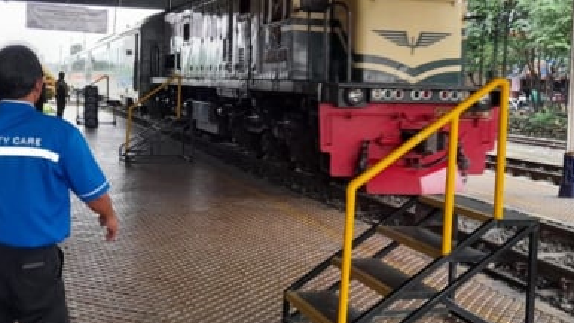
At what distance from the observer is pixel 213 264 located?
622 centimetres

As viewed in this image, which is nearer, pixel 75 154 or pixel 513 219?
pixel 75 154

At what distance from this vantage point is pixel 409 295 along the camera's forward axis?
4.04 metres

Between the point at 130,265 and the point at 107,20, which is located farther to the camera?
the point at 107,20

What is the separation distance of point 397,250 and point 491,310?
181cm

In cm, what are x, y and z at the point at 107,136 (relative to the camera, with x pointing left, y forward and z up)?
(445, 1855, 64)

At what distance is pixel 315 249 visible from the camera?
6814mm

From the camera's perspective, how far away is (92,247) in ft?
22.1

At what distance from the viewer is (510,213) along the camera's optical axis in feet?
13.9

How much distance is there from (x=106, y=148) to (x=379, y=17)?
9.01m

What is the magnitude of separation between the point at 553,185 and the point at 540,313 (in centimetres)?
682

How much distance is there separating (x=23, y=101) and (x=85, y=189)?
1.45 feet

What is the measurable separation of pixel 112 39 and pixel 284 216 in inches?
822

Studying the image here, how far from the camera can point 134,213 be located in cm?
838

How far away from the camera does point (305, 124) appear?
9304mm

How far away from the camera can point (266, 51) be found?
33.2 ft

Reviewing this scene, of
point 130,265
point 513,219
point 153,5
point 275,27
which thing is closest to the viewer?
point 513,219

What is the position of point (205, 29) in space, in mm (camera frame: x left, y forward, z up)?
(1613, 14599, 2646)

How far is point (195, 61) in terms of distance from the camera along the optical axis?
51.4ft

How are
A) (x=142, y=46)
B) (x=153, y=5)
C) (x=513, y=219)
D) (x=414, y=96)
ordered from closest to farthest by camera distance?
(x=513, y=219)
(x=414, y=96)
(x=142, y=46)
(x=153, y=5)

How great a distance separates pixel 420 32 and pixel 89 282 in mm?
4696

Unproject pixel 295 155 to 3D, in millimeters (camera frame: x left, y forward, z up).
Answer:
(-111, 9578, 79)

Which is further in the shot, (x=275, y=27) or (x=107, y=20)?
(x=107, y=20)
